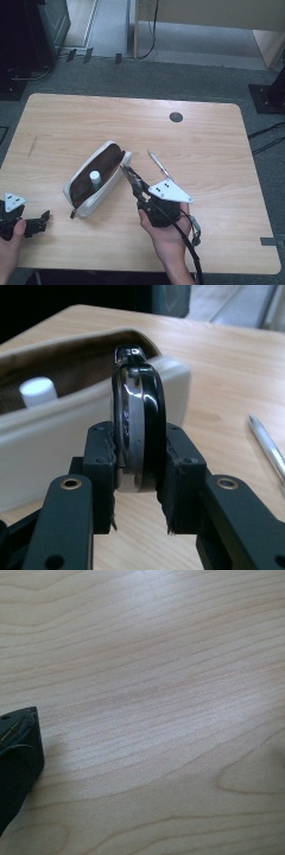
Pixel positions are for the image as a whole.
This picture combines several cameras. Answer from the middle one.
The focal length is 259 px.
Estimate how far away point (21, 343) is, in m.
0.487
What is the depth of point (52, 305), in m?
1.340
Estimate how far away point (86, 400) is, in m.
0.173
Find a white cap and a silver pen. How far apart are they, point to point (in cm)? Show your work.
White cap: pixel (38, 392), depth ≈ 18.8 cm
Silver pen: pixel (283, 469), depth ≈ 23.2 cm
Gap across the image ≈ 21.8 cm
Depth gap = 23.2 - 18.8 = 4.4 cm
Distance = √(gap across the image² + depth gap²) = √(21.8² + 4.4²) = 22.2 cm
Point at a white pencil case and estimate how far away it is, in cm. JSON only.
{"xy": [2, 444], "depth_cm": 16.5}
